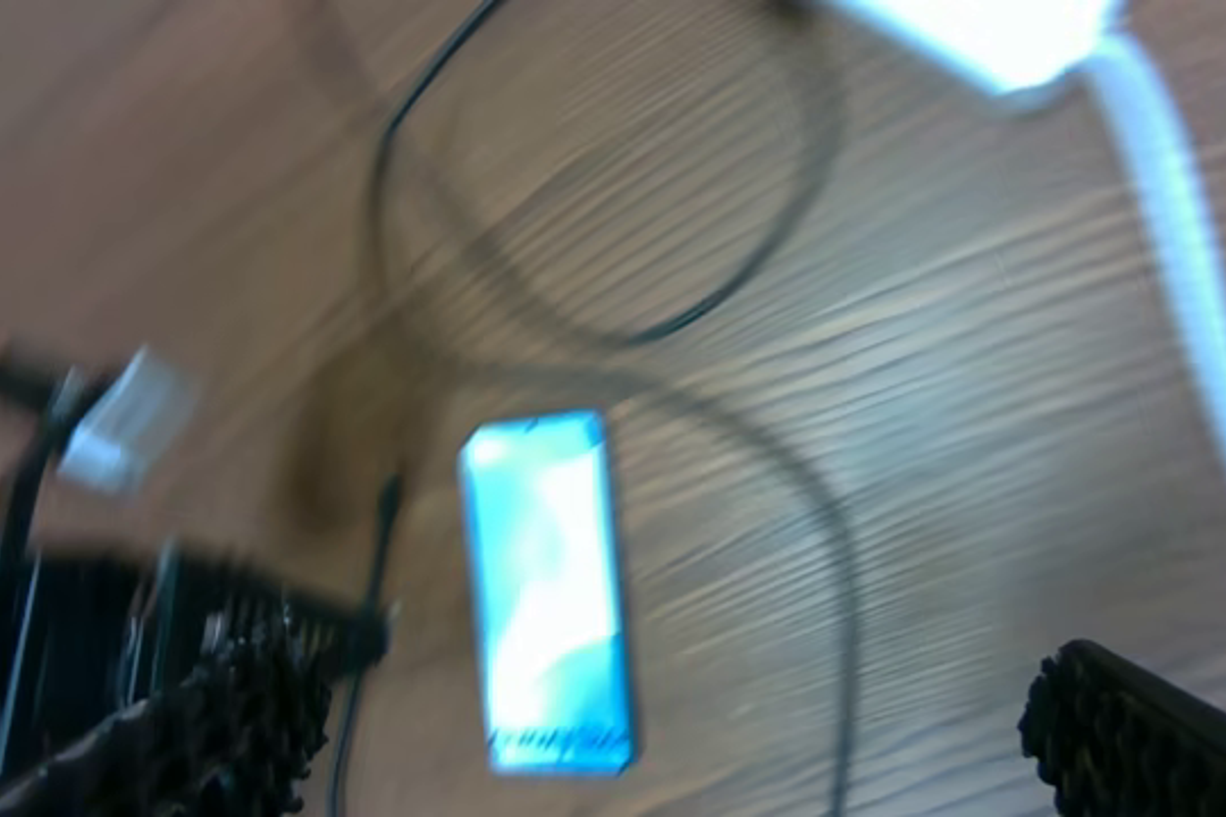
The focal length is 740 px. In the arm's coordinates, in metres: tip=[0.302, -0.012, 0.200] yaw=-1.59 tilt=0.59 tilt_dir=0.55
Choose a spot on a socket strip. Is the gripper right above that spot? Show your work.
Socket strip: pixel (975, 32)
Going straight down, the gripper lands at: (877, 525)
Error right in the picture: about 0.038 m
Error up in the picture: about 0.181 m
Picture right, in the arm's axes = (cos(yaw), sin(yaw)) = (cos(-1.59), sin(-1.59)) = (-0.019, -1.000)
Picture up, in the arm's axes = (-sin(yaw), cos(yaw)) = (1.000, -0.019)
Move = error right * picture right + error up * picture up = 0.038 * (-0.019, -1.000) + 0.181 * (1.000, -0.019) = (0.180, -0.041) m
Target = tip + move = (0.302, -0.012) + (0.180, -0.041) = (0.482, -0.053) m
Distance to move = sqrt(0.180^2 + (-0.041)^2) = 0.185 m
Lined up (within 0.02 m)? 0.185 >= 0.02, so no
